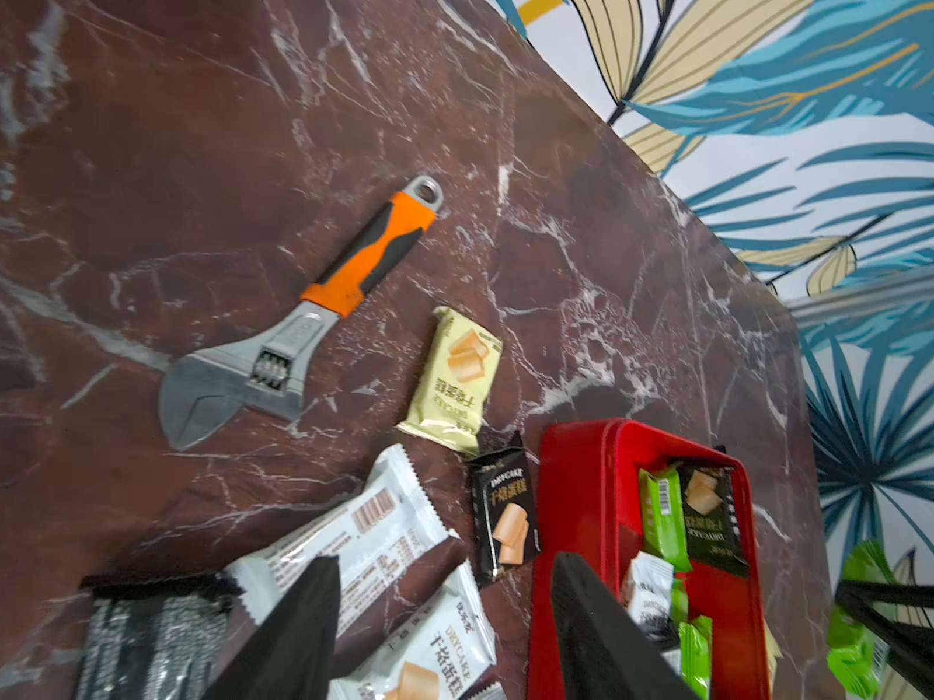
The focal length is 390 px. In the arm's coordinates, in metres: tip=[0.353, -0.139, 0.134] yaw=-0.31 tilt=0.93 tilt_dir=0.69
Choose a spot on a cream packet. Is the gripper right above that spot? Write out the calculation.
Cream packet: pixel (448, 404)
Where the gripper would land: (309, 522)
Error right in the image ≈ 0.075 m
Error up in the image ≈ 0.054 m
Image right, in the arm's axes = (cos(yaw), sin(yaw)) = (cos(-0.31), sin(-0.31)) = (0.952, -0.305)
Image up, in the arm's axes = (-sin(yaw), cos(yaw)) = (0.305, 0.952)
Move = error right × image right + error up × image up = 0.075 × (0.952, -0.305) + 0.054 × (0.305, 0.952) = (0.088, 0.029) m
New position = tip + move = (0.353, -0.139) + (0.088, 0.029) = (0.441, -0.110) m
Distance to move = √(0.088² + 0.029²) = 0.093 m
Lined up (within 0.02 m)? 0.093 ≥ 0.02, so no
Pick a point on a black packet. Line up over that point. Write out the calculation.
Black packet: pixel (502, 489)
Where the gripper would land: (309, 522)
Error right in the image ≈ 0.113 m
Error up in the image ≈ 0.009 m
Image right, in the arm's axes = (cos(yaw), sin(yaw)) = (cos(-0.31), sin(-0.31)) = (0.952, -0.305)
Image up, in the arm's axes = (-sin(yaw), cos(yaw)) = (0.305, 0.952)
Move = error right × image right + error up × image up = 0.113 × (0.952, -0.305) + 0.009 × (0.305, 0.952) = (0.110, -0.026) m
New position = tip + move = (0.353, -0.139) + (0.110, -0.026) = (0.463, -0.165) m
Distance to move = √(0.110² + (-0.026)²) = 0.113 m
Lined up before moving (within 0.02 m)? 0.113 ≥ 0.02, so no
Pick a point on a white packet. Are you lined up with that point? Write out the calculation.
White packet: pixel (382, 528)
Where the gripper would land: (309, 522)
Error right in the image ≈ 0.035 m
Error up in the image ≈ -0.005 m
Image right, in the arm's axes = (cos(yaw), sin(yaw)) = (cos(-0.31), sin(-0.31)) = (0.952, -0.305)
Image up, in the arm's axes = (-sin(yaw), cos(yaw)) = (0.305, 0.952)
Move = error right × image right + error up × image up = 0.035 × (0.952, -0.305) + (-0.005) × (0.305, 0.952) = (0.032, -0.015) m
New position = tip + move = (0.353, -0.139) + (0.032, -0.015) = (0.385, -0.154) m
Distance to move = √(0.032² + (-0.015)²) = 0.035 m
Lined up (within 0.02 m)? 0.035 ≥ 0.02, so no
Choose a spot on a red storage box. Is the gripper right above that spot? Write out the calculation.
Red storage box: pixel (595, 455)
Where the gripper would land: (309, 522)
Error right in the image ≈ 0.160 m
Error up in the image ≈ 0.027 m
Image right, in the arm's axes = (cos(yaw), sin(yaw)) = (cos(-0.31), sin(-0.31)) = (0.952, -0.305)
Image up, in the arm's axes = (-sin(yaw), cos(yaw)) = (0.305, 0.952)
Move = error right × image right + error up × image up = 0.160 × (0.952, -0.305) + 0.027 × (0.305, 0.952) = (0.161, -0.023) m
New position = tip + move = (0.353, -0.139) + (0.161, -0.023) = (0.514, -0.162) m
Distance to move = √(0.161² + (-0.023)²) = 0.163 m
Lined up (within 0.02 m)? 0.163 ≥ 0.02, so no
